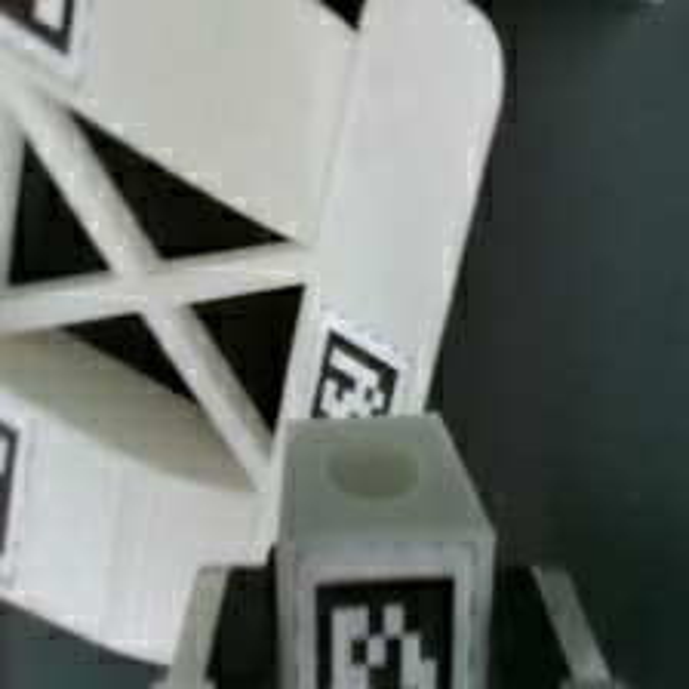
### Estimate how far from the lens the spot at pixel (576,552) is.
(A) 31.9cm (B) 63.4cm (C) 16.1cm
C

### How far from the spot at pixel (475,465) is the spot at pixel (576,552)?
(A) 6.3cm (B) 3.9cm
B

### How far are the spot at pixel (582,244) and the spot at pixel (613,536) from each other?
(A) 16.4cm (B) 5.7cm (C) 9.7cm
B

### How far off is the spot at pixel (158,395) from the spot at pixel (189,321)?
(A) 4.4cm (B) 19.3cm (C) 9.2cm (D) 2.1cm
D

